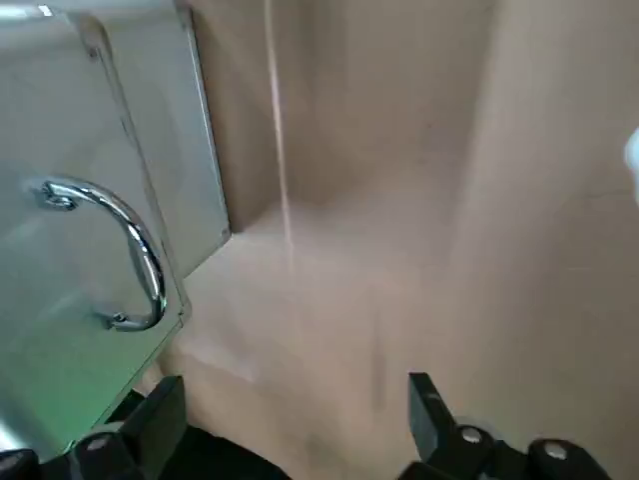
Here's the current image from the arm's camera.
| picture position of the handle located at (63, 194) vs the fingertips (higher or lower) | higher |
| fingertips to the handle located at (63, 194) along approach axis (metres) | 0.07 |
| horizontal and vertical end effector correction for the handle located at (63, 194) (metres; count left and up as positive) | (+0.14, +0.07) |
